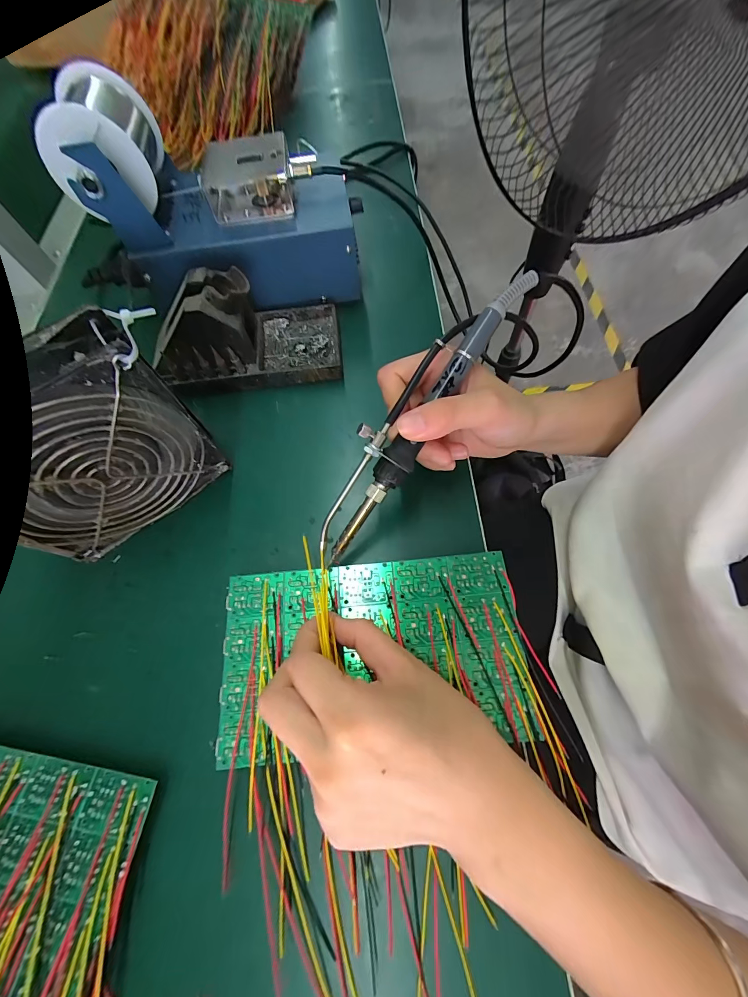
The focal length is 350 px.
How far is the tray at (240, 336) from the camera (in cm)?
28.3
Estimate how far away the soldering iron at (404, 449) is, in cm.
20.3
